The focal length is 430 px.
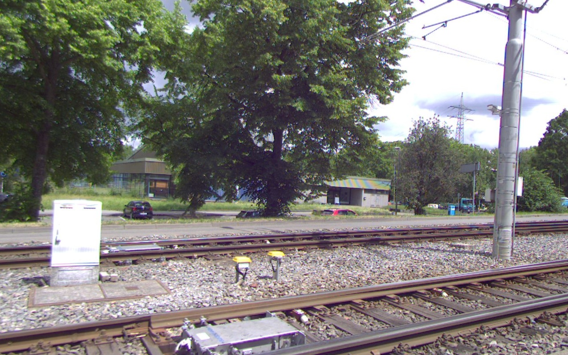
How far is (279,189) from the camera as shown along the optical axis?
19.9 meters

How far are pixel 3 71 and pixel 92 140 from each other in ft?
16.2

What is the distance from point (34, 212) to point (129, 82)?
255 inches

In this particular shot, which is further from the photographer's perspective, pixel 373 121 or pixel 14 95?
pixel 373 121

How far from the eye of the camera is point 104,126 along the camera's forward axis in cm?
2060

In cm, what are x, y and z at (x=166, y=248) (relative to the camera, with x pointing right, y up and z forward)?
(-229, -133, 848)

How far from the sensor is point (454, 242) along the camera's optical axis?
10.8m

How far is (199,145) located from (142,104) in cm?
303

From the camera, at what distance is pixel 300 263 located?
7.96 metres

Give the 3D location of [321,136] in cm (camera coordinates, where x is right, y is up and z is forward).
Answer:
(214, 227, 2482)

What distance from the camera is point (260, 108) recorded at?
19.2m

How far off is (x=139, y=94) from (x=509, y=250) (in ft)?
52.8

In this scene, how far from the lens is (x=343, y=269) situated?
7302 mm

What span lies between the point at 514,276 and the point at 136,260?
21.4 ft

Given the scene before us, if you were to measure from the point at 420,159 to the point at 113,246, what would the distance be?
28.7 metres

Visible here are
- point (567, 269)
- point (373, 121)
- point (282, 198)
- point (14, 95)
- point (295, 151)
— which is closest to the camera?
point (567, 269)

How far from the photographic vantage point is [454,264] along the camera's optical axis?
319 inches

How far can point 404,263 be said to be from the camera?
27.1ft

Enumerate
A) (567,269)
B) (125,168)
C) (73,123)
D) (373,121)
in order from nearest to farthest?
(567,269) → (73,123) → (373,121) → (125,168)

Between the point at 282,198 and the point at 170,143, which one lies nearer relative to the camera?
the point at 170,143

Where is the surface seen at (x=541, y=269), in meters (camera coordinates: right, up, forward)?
(4.79, -1.65, 7.83)

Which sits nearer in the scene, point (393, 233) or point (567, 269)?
point (567, 269)

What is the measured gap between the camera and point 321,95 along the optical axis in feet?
54.0
